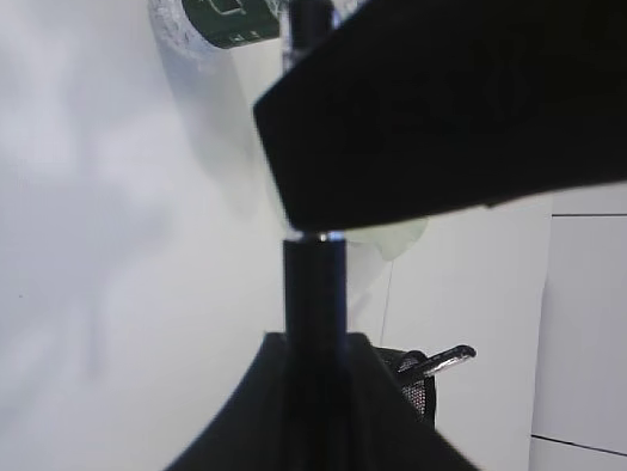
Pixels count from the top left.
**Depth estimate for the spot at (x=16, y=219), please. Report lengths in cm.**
27.7 cm

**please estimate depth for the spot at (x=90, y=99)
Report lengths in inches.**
12.2 in

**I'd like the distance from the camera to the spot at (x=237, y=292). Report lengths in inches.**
15.8 in

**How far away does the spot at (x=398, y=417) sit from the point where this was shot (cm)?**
8.5 cm

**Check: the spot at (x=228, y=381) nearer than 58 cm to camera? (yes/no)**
Yes

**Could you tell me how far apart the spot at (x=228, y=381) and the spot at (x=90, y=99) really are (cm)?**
19.9 cm

